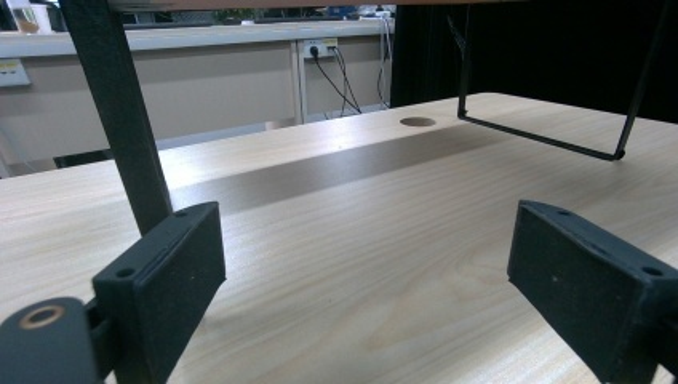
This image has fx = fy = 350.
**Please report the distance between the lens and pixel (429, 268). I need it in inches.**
~10.5 in

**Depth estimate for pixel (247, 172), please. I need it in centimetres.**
~44.2 cm

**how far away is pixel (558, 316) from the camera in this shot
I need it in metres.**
~0.082 m

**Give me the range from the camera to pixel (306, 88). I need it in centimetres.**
~134.2 cm

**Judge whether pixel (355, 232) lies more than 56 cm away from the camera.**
no

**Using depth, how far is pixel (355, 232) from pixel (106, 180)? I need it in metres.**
~0.336 m

